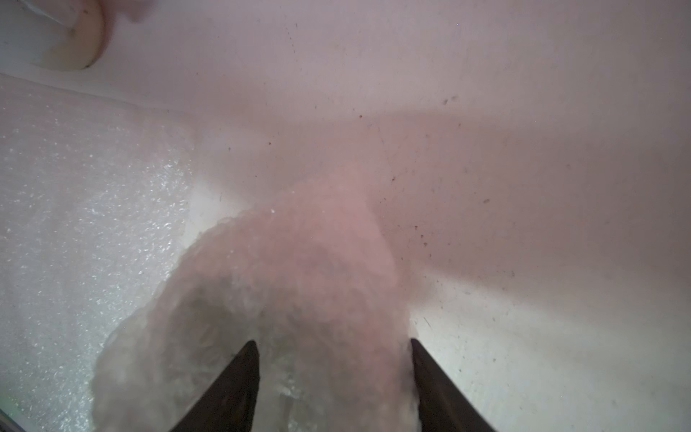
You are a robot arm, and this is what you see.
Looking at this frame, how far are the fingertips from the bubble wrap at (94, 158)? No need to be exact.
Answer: 28 cm
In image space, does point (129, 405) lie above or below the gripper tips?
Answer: below
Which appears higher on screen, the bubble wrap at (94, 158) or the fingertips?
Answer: the bubble wrap at (94, 158)
